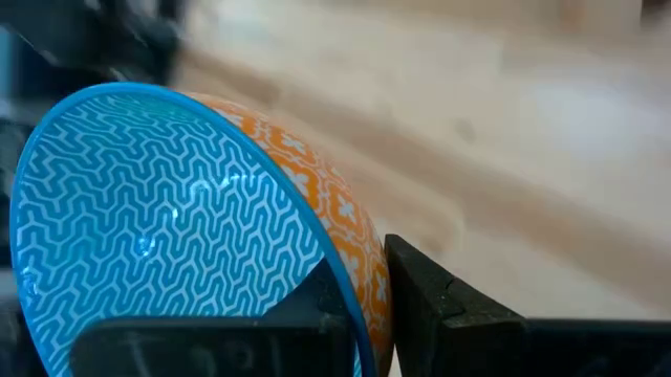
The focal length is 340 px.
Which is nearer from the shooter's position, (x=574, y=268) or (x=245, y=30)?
(x=574, y=268)

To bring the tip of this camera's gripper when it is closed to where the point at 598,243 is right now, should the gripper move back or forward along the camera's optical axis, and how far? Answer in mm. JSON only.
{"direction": "forward", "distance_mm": 103}

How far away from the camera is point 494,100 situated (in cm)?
25.2

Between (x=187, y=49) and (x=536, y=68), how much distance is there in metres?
0.511

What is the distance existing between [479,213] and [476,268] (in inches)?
1.68

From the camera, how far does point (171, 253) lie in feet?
0.395

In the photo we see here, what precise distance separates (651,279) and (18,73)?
112.1 cm

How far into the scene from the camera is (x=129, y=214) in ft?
0.383

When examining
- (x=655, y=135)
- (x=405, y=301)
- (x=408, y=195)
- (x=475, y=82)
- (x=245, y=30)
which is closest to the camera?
(x=405, y=301)

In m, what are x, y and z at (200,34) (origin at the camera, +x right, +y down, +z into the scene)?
(-0.214, -0.241, 0.517)

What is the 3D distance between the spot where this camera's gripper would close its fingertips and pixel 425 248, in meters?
0.189

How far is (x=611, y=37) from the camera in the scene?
0.209 meters

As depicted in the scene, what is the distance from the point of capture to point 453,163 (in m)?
0.271

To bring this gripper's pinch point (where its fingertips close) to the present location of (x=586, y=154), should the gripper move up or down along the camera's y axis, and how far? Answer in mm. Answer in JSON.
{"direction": "up", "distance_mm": 42}

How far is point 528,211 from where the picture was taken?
237mm

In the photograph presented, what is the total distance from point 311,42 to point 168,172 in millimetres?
302

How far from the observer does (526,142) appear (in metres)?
0.238

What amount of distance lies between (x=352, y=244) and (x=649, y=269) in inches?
8.68

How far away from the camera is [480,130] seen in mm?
258

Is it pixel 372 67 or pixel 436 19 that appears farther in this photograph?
pixel 372 67

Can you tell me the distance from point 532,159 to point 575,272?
0.261 ft

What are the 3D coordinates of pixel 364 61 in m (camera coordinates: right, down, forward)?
(0.023, -0.125, 0.326)

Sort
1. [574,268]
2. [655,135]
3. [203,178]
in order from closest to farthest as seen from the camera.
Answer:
[203,178] → [655,135] → [574,268]

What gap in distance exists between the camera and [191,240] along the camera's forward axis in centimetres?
11.9

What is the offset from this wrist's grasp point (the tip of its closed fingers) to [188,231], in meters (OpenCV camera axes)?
(-0.064, -0.004, 0.010)

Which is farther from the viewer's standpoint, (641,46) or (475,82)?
(475,82)

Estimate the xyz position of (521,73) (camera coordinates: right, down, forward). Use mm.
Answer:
(129, -84, 240)
